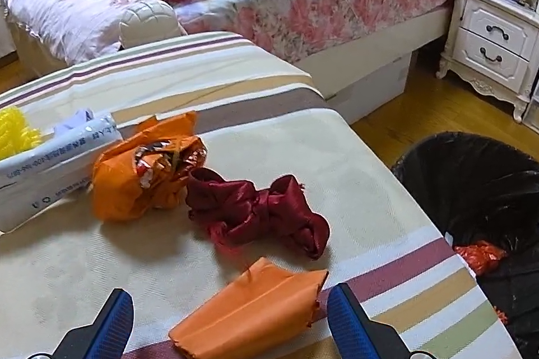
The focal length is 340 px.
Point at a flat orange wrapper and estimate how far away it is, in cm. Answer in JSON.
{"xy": [250, 324], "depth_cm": 11.3}
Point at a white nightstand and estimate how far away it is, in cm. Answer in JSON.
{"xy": [500, 44], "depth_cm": 110.4}
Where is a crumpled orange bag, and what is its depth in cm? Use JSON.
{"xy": [141, 173], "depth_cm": 13.6}
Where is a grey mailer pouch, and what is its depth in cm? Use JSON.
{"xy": [40, 178], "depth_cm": 15.5}
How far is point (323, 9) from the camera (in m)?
0.698
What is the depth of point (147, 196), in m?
0.156
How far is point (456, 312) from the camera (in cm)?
12.4
